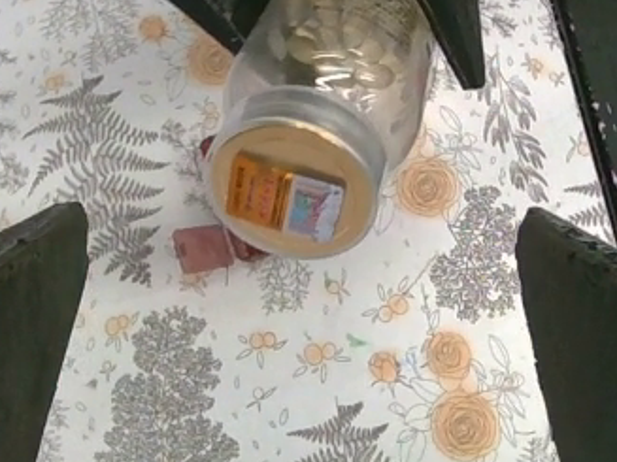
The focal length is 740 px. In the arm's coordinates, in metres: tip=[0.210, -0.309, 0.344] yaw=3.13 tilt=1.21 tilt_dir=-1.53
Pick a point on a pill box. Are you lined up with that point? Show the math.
Pill box: at (204, 249)
Going straight down, the gripper lands at: (308, 242)
Offset right in the image ≈ -0.101 m
Offset up in the image ≈ 0.050 m
Image right, in the arm's axes = (cos(yaw), sin(yaw)) = (cos(3.13), sin(3.13)) = (-1.000, 0.012)
Image up, in the arm's axes = (-sin(yaw), cos(yaw)) = (-0.012, -1.000)
Move = offset right × image right + offset up × image up = -0.101 × (-1.000, 0.012) + 0.050 × (-0.012, -1.000) = (0.100, -0.051) m
Target = tip + move = (0.210, -0.309) + (0.100, -0.051) = (0.310, -0.360) m
Length of the move = √(0.100² + (-0.051)²) = 0.112 m
Lined up (within 0.02 m)? 0.112 ≥ 0.02, so no
